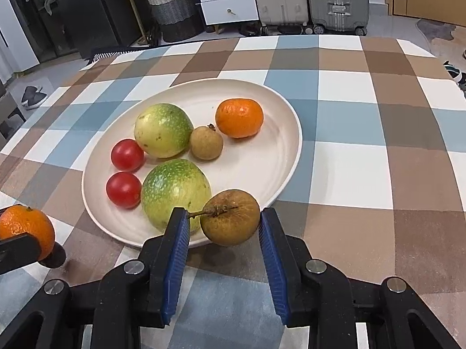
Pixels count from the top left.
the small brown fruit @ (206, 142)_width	28 millimeters
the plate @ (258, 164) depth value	222 millimeters
